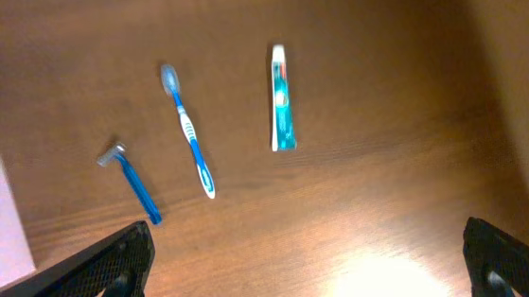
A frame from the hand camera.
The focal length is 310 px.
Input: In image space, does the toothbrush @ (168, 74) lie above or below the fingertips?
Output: Above
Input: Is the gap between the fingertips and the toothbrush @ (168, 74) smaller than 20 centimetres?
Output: No
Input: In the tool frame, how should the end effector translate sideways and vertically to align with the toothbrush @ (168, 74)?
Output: Left 17.6 centimetres, down 3.5 centimetres
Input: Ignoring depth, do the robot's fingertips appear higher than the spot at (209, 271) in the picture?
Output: Yes
